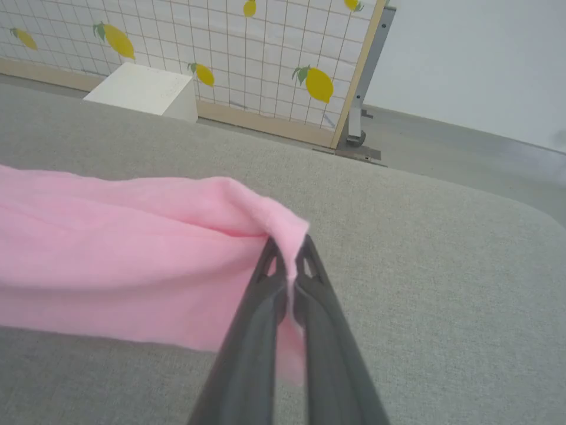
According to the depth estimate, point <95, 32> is 81.2 cm from the camera.
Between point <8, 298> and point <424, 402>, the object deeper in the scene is point <424, 402>.
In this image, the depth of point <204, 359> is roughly 22.5 cm.
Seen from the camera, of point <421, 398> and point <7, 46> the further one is point <7, 46>.
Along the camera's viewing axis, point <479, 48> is 78.6 cm out.
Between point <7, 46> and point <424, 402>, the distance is 141.5 cm.
